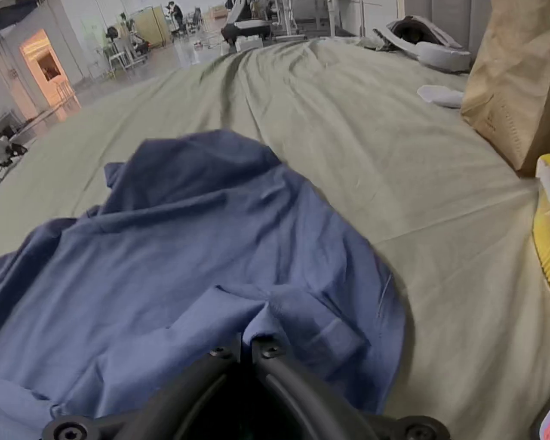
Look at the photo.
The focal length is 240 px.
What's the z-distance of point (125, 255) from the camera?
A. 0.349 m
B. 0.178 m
B
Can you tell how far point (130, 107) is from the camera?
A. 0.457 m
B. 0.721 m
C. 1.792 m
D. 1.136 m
A
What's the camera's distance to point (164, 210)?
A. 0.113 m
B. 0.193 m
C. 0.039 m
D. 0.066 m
B
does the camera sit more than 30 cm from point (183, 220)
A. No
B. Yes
A
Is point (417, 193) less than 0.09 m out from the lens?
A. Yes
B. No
B
